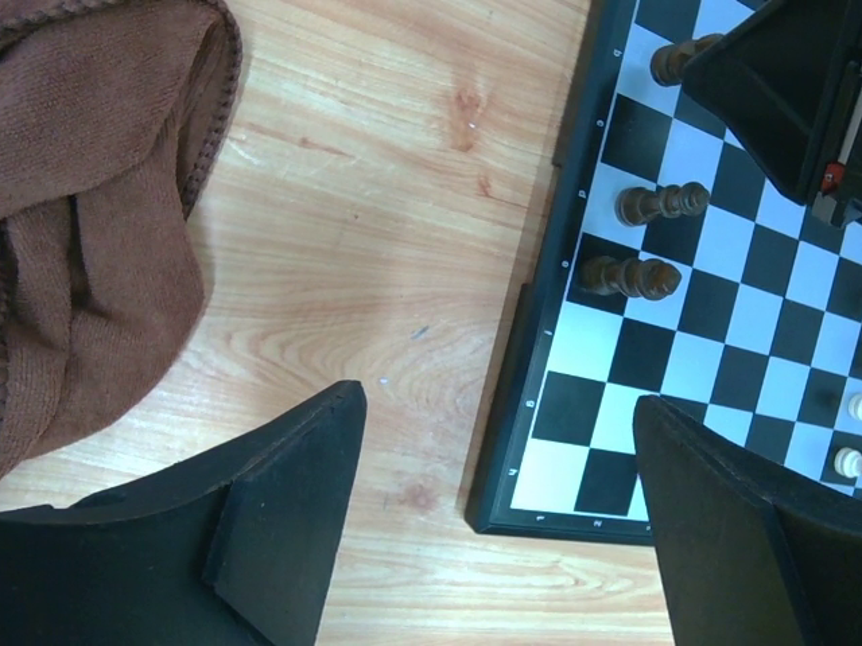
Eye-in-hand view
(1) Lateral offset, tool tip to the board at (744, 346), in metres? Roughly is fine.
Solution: right by 0.13
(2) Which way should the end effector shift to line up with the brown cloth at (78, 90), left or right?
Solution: left
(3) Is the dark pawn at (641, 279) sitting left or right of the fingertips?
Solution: right
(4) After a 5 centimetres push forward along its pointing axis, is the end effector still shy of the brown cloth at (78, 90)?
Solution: Yep.
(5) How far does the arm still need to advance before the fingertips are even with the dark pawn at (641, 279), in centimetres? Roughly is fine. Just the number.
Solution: 8
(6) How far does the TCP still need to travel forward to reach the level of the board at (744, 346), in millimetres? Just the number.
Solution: 106
